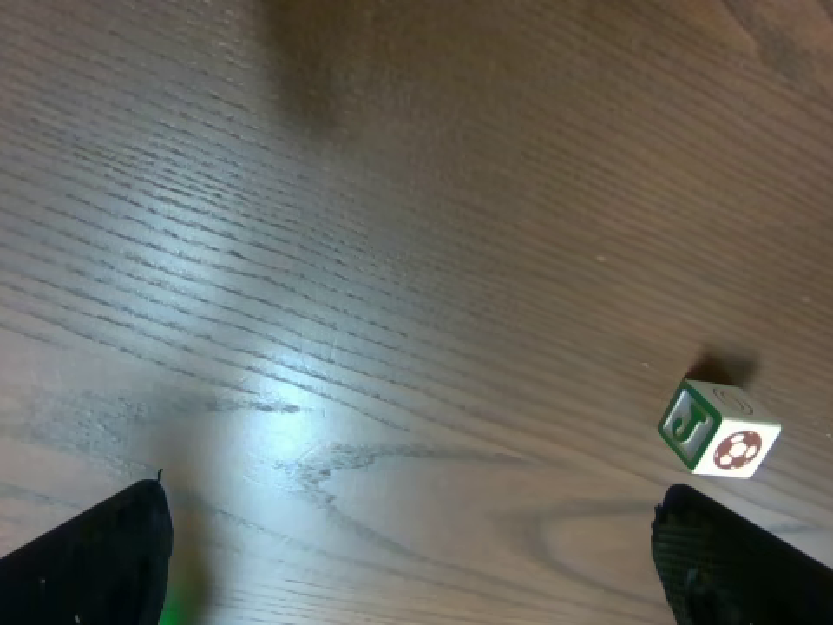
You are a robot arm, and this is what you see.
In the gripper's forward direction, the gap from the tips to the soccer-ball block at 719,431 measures 11.1 centimetres.
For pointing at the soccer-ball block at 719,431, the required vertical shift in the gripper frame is down.
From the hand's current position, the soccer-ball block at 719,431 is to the right.
